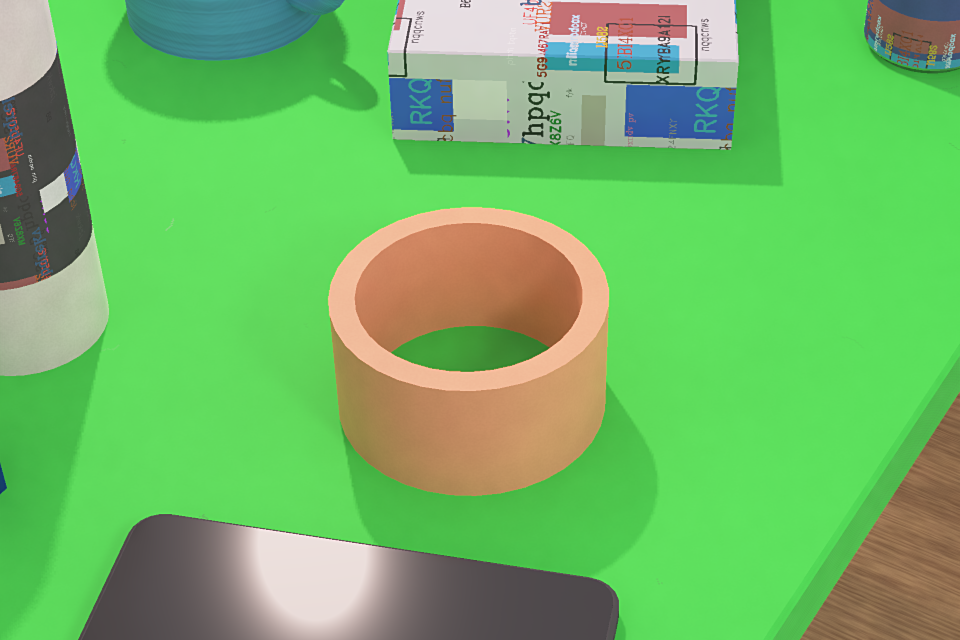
closer to viewer pixel 767,579 vs pixel 638,13: Pixel 767,579.
range to pixel 551,329: 66.9 centimeters.
pixel 165,526 camera distance: 60.3 centimeters.
depth of pixel 115,57: 82.2 centimeters.
pixel 805,595 or pixel 235,261 in front: Pixel 805,595.
